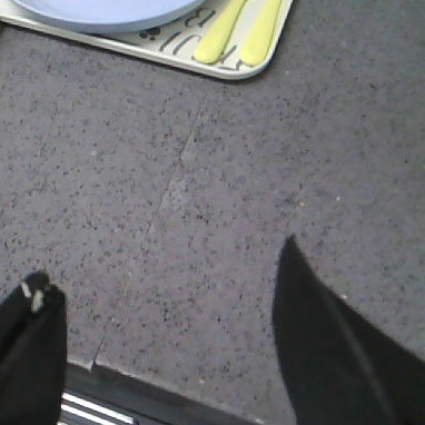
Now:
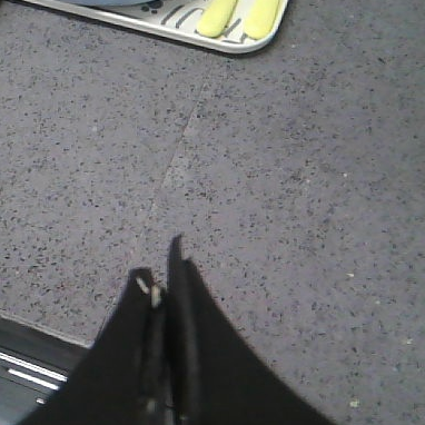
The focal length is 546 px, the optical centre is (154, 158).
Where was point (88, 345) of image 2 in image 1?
[87, 365]
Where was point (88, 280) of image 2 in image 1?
[87, 301]
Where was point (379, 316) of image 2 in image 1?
hidden
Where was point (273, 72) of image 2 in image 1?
[267, 98]
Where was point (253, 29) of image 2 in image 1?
[248, 56]
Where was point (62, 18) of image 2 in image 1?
[63, 44]
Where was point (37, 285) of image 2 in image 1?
hidden
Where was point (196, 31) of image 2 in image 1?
[193, 58]
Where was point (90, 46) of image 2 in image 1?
[90, 71]
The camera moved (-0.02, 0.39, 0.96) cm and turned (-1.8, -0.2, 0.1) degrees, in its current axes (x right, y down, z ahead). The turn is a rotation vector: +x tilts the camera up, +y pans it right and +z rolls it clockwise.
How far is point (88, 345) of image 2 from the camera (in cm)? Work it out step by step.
In image 1: (87, 365)
Lens distortion: small
Corrected for the turn = (87, 365) rotated by (1.8, 0.2, -0.1) degrees = (90, 346)
Disparity in x = 90 - 88 = 2 px, too small to triangulate
Depth: about 30.9 cm
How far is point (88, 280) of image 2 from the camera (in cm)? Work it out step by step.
In image 1: (87, 301)
Lens distortion: small
Corrected for the turn = (87, 301) rotated by (1.8, 0.2, -0.1) degrees = (90, 283)
Disparity in y = 283 - 280 = 3 px, too small to triangulate
Depth: about 33.0 cm
